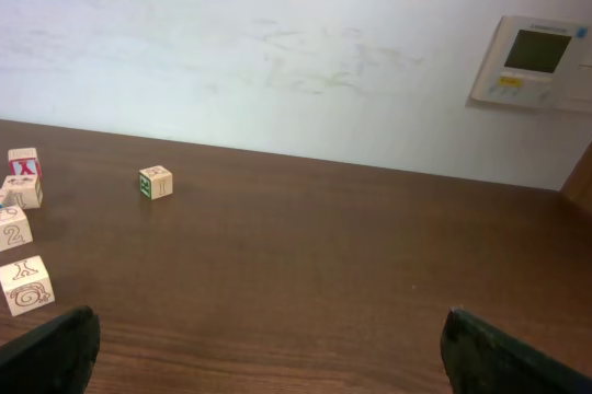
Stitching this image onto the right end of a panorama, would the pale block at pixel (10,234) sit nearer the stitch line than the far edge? yes
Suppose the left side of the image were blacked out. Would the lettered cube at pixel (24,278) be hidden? yes
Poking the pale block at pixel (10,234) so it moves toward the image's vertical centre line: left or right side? left
